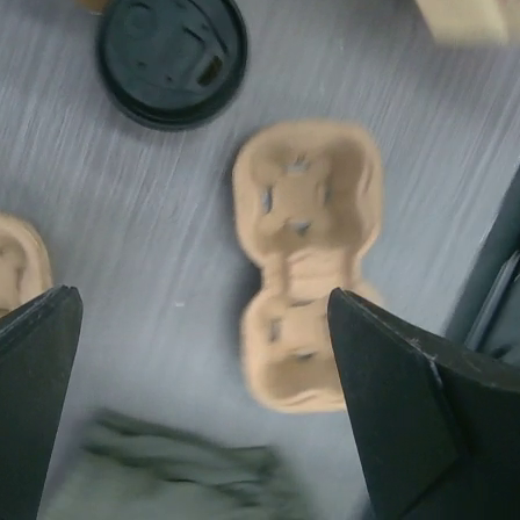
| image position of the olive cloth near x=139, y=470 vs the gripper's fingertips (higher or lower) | Lower |
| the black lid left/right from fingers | Left by 1.7 cm |
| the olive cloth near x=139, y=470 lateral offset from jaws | Left by 5.6 cm |
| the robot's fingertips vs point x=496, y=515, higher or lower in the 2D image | Higher |
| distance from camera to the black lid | 24.4 cm |
